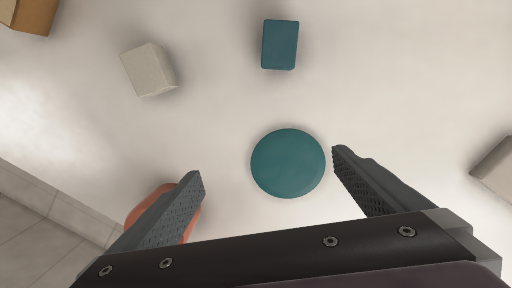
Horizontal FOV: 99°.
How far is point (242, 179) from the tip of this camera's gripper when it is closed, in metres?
0.284

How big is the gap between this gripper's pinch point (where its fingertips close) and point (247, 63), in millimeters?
273

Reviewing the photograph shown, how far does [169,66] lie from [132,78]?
65 millimetres

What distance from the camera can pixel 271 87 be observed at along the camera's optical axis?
1.334ft

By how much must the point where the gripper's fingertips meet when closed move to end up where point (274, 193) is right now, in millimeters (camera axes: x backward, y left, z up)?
(-269, -30, -80)

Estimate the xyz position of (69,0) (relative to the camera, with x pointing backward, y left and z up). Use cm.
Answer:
(-38.5, 32.8, 25.2)

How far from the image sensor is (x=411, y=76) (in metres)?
0.388

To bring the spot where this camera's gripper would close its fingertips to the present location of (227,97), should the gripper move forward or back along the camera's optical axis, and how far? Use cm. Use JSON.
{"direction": "forward", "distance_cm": 23.2}

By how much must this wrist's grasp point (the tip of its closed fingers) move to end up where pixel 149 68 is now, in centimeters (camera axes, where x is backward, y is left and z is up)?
(-17.6, 18.4, 14.7)

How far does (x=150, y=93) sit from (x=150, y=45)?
7.6 centimetres

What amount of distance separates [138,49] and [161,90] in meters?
0.070

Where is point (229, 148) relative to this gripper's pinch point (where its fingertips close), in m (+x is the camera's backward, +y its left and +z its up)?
(-0.260, 0.062, 0.014)

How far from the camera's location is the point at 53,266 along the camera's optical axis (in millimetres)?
1349

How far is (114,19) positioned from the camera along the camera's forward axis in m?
0.389

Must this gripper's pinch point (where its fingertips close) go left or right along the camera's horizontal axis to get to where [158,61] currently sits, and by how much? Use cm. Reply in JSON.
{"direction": "left", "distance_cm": 16.8}

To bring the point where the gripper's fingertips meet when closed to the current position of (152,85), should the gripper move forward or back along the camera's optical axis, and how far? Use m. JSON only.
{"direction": "forward", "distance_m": 0.184}

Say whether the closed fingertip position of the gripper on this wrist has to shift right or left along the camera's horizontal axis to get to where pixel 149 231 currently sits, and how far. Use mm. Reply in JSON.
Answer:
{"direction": "left", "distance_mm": 61}

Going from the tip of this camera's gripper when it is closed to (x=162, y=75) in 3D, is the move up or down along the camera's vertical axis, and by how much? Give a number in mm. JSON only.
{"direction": "up", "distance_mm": 137}

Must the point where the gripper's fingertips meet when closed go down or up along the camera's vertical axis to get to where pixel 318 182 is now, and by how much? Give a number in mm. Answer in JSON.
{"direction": "down", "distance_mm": 55}

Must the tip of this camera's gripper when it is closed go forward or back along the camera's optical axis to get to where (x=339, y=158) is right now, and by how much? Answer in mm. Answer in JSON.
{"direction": "back", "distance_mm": 31}
